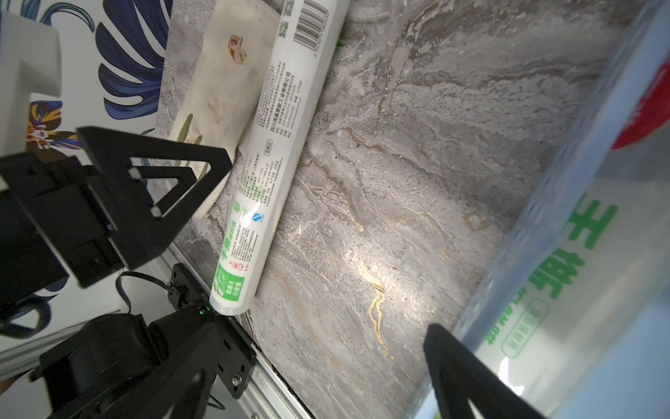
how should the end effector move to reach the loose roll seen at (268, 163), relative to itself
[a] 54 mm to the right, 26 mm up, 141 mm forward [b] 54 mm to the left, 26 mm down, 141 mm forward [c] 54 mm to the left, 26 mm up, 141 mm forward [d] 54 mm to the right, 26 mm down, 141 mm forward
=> [c] 54 mm to the left, 26 mm up, 141 mm forward
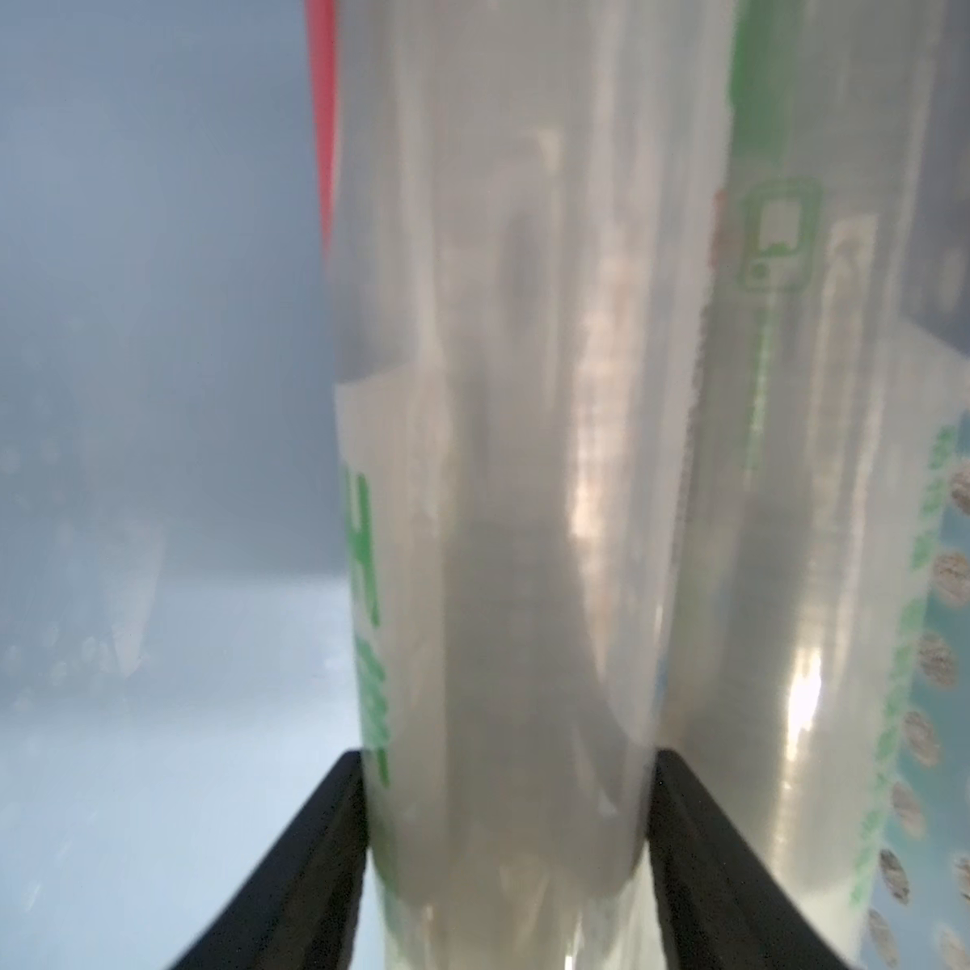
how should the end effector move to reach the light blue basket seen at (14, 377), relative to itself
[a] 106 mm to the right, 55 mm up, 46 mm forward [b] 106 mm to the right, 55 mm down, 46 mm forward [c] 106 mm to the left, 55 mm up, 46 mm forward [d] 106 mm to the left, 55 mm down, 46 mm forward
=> [c] 106 mm to the left, 55 mm up, 46 mm forward
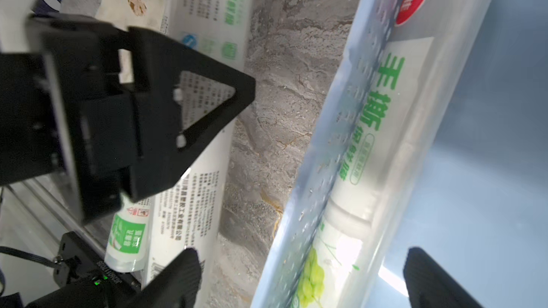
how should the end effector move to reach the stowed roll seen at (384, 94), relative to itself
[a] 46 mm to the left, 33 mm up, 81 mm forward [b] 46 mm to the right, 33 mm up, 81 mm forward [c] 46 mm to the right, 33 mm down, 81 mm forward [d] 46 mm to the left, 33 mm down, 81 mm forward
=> [b] 46 mm to the right, 33 mm up, 81 mm forward
